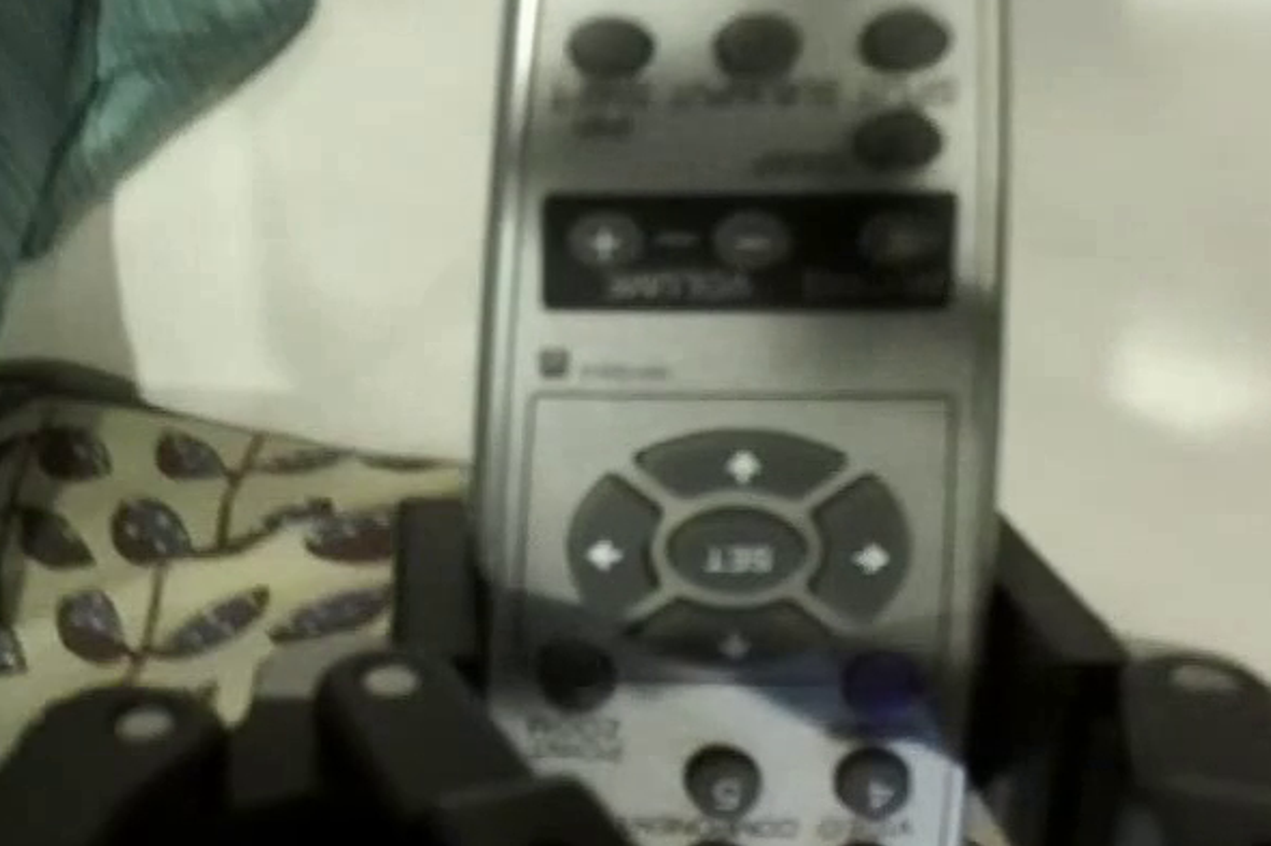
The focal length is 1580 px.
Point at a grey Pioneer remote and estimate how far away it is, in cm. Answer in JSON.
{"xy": [739, 392], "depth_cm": 13.4}
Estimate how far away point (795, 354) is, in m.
0.133
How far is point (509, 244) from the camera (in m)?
0.134
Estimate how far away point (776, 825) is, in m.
0.145
